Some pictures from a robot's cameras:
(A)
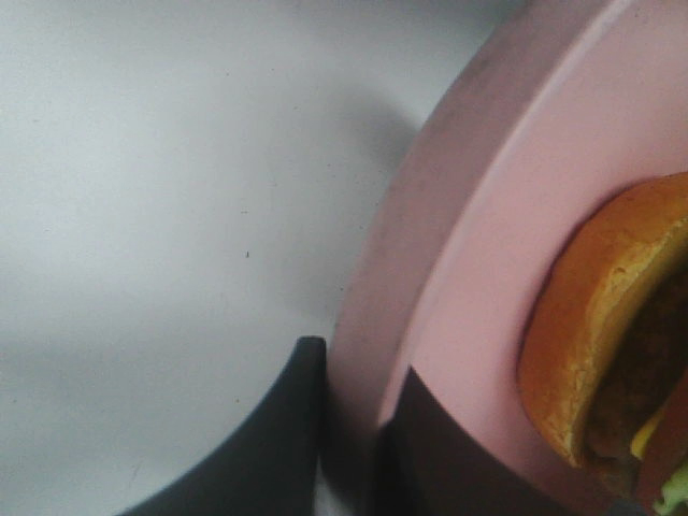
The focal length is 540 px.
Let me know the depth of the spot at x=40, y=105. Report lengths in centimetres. around 16.7 cm
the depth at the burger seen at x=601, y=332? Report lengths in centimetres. around 14.0 cm
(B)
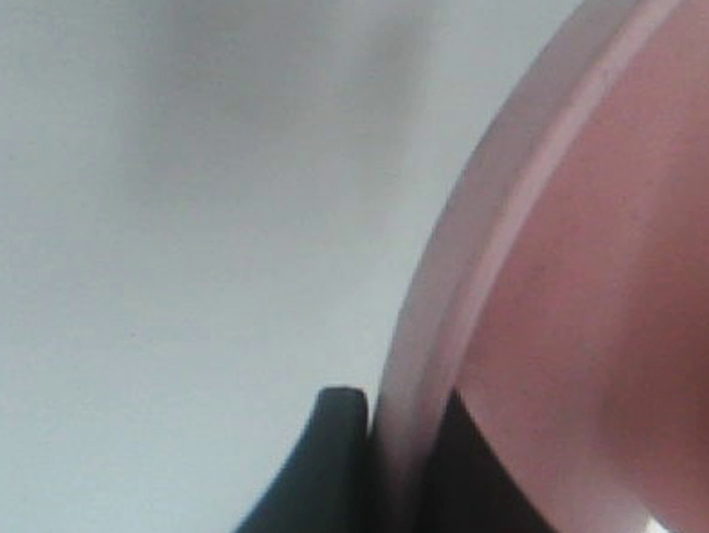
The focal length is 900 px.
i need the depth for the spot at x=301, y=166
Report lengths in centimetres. around 22.3 cm
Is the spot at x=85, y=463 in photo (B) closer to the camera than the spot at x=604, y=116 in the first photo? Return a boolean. false
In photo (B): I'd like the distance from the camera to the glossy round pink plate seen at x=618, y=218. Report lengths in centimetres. around 12.6 cm
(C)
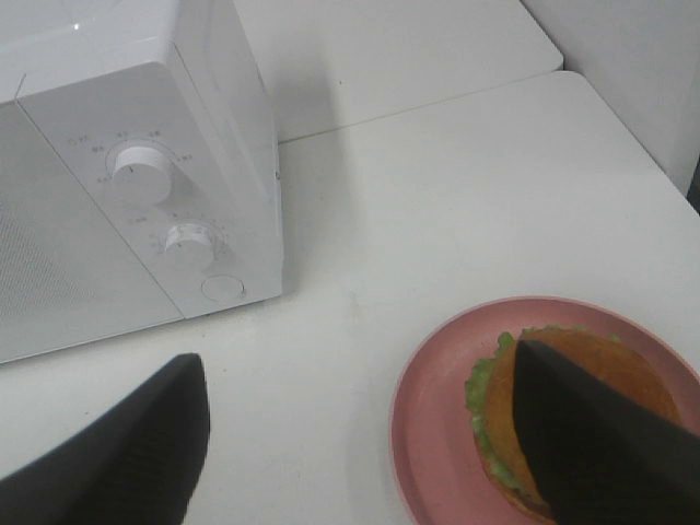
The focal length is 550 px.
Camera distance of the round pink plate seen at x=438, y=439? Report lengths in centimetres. around 39.3 cm
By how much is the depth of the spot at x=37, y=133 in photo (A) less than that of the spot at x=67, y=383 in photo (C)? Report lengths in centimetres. 31.3 cm
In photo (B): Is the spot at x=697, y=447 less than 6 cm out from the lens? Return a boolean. false
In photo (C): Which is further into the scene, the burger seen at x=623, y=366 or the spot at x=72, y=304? the spot at x=72, y=304
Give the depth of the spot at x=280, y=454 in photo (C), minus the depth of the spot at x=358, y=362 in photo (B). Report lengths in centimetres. 16.3 cm
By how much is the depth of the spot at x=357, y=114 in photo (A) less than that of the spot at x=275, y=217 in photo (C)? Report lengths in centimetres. 26.3 cm
